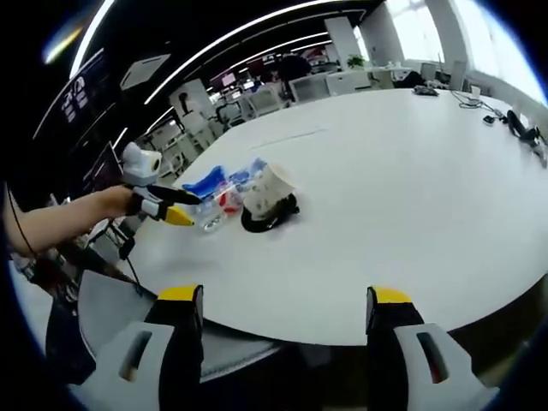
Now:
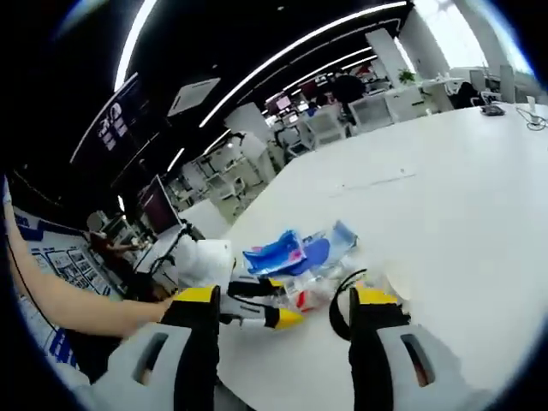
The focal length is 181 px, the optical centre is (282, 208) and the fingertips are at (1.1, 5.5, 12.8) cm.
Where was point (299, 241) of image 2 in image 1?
[225, 175]
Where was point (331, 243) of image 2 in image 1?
[250, 173]
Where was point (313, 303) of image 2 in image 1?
[232, 208]
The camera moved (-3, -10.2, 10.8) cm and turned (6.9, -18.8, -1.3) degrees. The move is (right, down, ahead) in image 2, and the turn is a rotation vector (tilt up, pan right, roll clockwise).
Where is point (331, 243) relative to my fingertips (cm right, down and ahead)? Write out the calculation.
In image 1: (250, 173)
Lens distortion: small
With the camera's turn undone = (250, 173) rotated by (-6.9, 18.8, 1.3) degrees = (311, 195)
Parallax in y = 195 - 243 = -48 px
Pixels from centre = 195 - 208 = -13 px
Depth = (focal length × move down - pixels from centre × move ahead) / parallax = (181 × (-10.2) - (-13) × 10.8) / (-48) = (-1846.2 - (-140.4)) / (-48) = -1705.8 / (-48) = 35.5 cm
Right of the camera ≈ 10.2 cm
Down from the camera ≈ 7.1 cm
Offset = (right, down, depth) - fingertips = (10.2, 7.1, 35.5) - (1.1, 5.5, 12.8) = (9.1, 1.6, 22.7) cm
Would the fingertips close on that exact spot? no
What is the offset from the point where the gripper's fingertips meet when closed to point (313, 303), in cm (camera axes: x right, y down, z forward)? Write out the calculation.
In image 1: (232, 208)
Lens distortion: too large to triangulate
Depth ≈ 25.0 cm
Right of the camera ≈ 4.9 cm
Down from the camera ≈ 14.7 cm
Offset = (right, down, depth) - fingertips = (4.9, 14.7, 25.0) - (1.1, 5.5, 12.8) = (3.8, 9.2, 12.2) cm
Would the fingertips close on that exact spot? no
